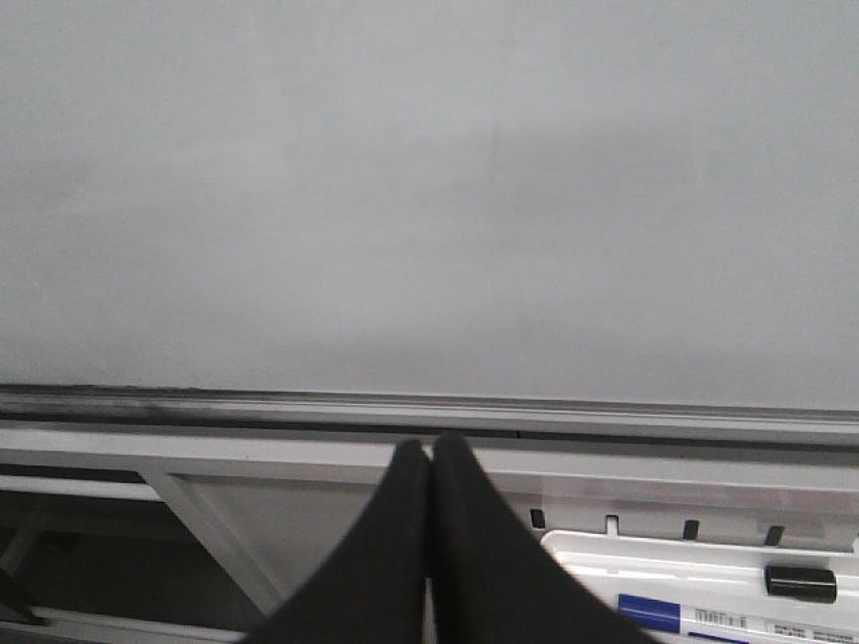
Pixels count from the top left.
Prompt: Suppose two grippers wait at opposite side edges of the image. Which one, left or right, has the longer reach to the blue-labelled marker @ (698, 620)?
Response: left

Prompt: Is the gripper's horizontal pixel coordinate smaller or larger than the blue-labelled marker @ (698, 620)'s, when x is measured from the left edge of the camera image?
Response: smaller

